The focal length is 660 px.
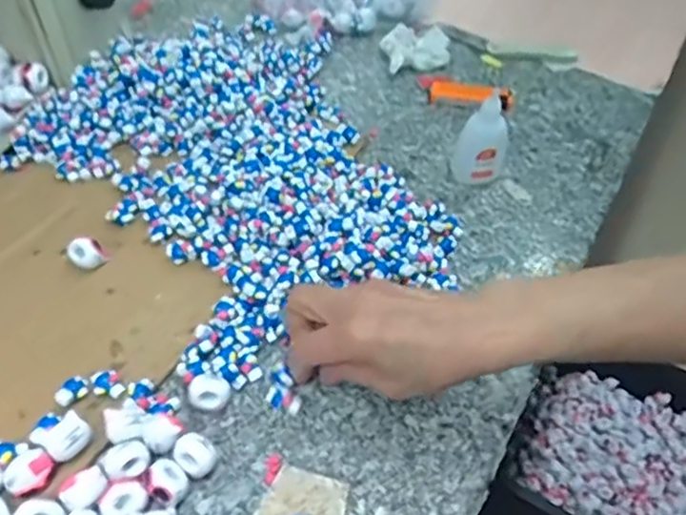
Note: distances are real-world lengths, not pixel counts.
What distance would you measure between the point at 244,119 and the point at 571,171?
0.301 m

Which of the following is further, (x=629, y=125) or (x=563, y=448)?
(x=563, y=448)

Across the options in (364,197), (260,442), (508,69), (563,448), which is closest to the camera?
(260,442)

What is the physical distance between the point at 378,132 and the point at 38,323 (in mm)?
340

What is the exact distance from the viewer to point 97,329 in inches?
18.05

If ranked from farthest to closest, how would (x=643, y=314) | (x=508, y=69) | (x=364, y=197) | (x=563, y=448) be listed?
(x=563, y=448) > (x=508, y=69) > (x=364, y=197) > (x=643, y=314)

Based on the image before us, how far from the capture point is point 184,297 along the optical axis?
475 mm

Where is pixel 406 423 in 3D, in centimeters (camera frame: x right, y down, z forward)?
(4.1, 10.7, 42.2)

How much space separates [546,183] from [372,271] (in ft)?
0.690

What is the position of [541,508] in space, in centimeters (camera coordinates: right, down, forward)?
(28.4, 35.9, 94.1)

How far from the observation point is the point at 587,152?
2.053 feet

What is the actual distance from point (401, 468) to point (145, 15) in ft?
2.016

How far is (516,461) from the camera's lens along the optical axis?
109.5 cm

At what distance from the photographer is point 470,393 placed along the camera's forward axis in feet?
1.433

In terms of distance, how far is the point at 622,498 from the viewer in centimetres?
104.7

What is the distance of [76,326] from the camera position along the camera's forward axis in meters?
0.460

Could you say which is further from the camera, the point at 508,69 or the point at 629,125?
the point at 508,69

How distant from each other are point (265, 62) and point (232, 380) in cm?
35.6

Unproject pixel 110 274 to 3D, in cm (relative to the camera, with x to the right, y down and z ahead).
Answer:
(-17.3, 1.2, 49.0)

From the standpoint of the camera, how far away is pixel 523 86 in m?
0.711

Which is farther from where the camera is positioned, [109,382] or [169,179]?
[169,179]

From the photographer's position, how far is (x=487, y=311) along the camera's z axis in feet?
1.243

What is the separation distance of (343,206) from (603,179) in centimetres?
24.4
